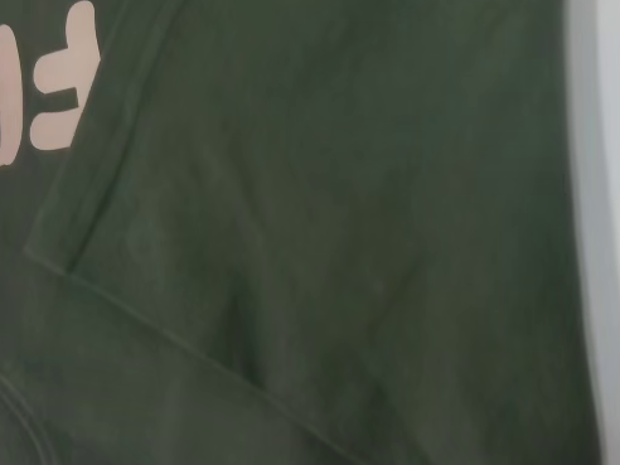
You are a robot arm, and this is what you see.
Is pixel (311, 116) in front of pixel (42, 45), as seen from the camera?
yep

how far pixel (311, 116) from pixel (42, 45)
approx. 0.112 m

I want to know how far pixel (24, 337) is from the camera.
approx. 0.269 m

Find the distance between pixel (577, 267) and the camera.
approx. 0.193 m

